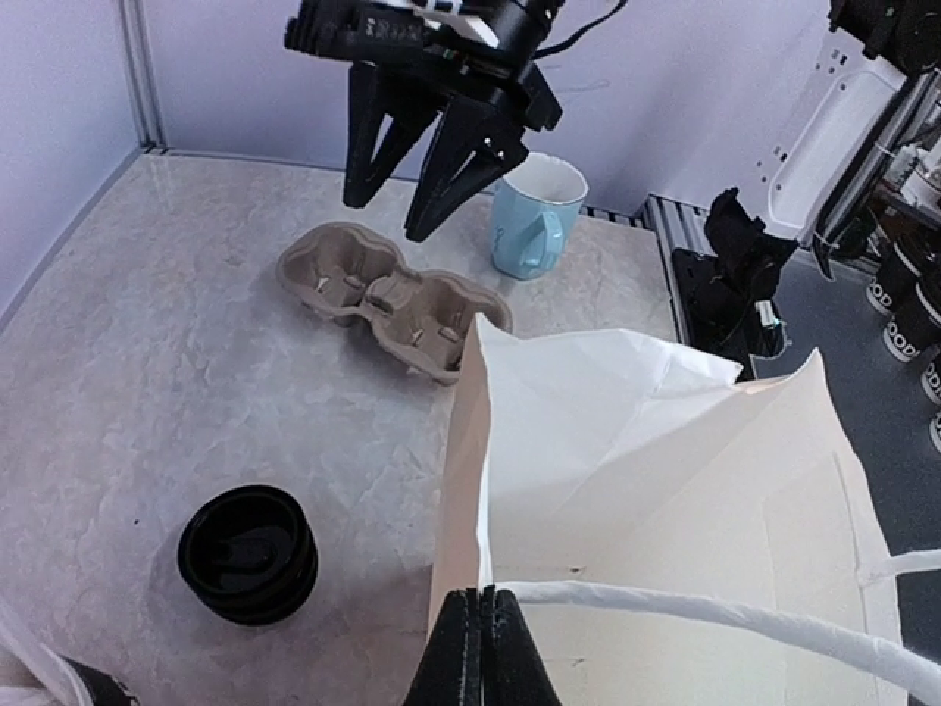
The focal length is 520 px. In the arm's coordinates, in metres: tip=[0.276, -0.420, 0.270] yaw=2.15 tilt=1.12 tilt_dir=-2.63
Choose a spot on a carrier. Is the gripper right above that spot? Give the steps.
Carrier: pixel (390, 294)
Going straight down, the gripper lands at: (423, 671)
Gap right in the image ≈ -0.039 m
Gap up in the image ≈ 0.287 m
Image right, in the arm's axes = (cos(yaw), sin(yaw)) = (cos(2.15), sin(2.15)) = (-0.547, 0.837)
Image up, in the arm's axes = (-sin(yaw), cos(yaw)) = (-0.837, -0.547)
Move = gap right × image right + gap up × image up = -0.039 × (-0.547, 0.837) + 0.287 × (-0.837, -0.547) = (-0.219, -0.190) m
New position = tip + move = (0.276, -0.420) + (-0.219, -0.190) = (0.057, -0.610) m
Distance to move = √((-0.219)² + (-0.190)²) = 0.290 m
Lined up (within 0.02 m)? 0.290 ≥ 0.02, so no
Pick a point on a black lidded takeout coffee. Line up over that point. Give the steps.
Black lidded takeout coffee: pixel (247, 555)
Going straight down, the gripper lands at: (423, 671)
Gap right in the image ≈ -0.117 m
Gap up in the image ≈ 0.064 m
Image right, in the arm's axes = (cos(yaw), sin(yaw)) = (cos(2.15), sin(2.15)) = (-0.547, 0.837)
Image up, in the arm's axes = (-sin(yaw), cos(yaw)) = (-0.837, -0.547)
Move = gap right × image right + gap up × image up = -0.117 × (-0.547, 0.837) + 0.064 × (-0.837, -0.547) = (0.010, -0.133) m
New position = tip + move = (0.276, -0.420) + (0.010, -0.133) = (0.286, -0.553) m
Distance to move = √(0.010² + (-0.133)²) = 0.133 m
Already lined up (within 0.02 m)? 0.133 ≥ 0.02, so no
